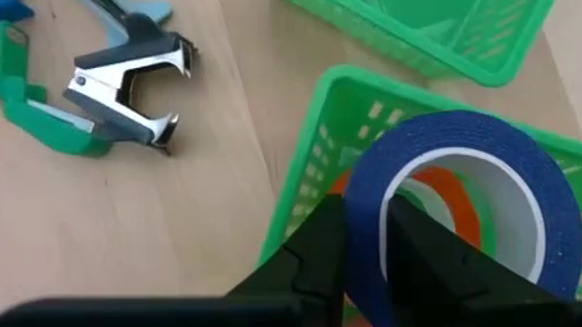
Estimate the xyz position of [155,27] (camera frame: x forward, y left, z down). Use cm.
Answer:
(16.3, 5.2, -5.3)

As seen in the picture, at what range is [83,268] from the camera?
0.187 m

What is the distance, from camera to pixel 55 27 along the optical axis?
0.194 m

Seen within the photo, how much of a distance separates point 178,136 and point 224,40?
0.157 ft

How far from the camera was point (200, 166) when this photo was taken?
0.612ft

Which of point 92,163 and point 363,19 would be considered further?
point 92,163

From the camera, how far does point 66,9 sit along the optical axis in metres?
0.194

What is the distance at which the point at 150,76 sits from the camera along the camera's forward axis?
189mm

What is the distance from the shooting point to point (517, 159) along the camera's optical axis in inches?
4.16

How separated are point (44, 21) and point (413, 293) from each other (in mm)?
199

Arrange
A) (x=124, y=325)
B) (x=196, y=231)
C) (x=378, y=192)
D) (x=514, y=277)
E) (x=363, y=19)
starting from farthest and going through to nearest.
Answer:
(x=196, y=231), (x=363, y=19), (x=378, y=192), (x=514, y=277), (x=124, y=325)

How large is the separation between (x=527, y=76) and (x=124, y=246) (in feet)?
0.640

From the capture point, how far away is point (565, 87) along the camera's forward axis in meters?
0.179

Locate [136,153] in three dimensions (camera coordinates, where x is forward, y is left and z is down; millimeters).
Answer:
(188, 67, -5)

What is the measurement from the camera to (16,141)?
0.191 meters

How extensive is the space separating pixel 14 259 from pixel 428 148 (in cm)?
17.8

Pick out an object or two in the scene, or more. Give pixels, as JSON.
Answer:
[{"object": "blue tape roll", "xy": [472, 189]}]

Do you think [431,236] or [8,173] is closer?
[431,236]
